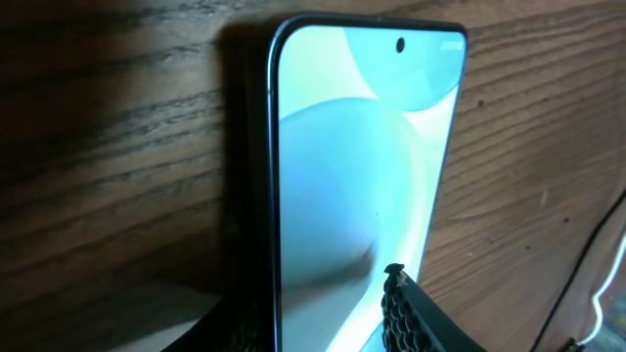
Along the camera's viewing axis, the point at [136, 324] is 3.1 in out.
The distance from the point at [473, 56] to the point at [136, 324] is 5.3 in.
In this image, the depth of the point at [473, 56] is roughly 4.5 in.
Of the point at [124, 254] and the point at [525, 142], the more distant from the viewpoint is the point at [525, 142].
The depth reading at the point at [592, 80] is 7.0 in.
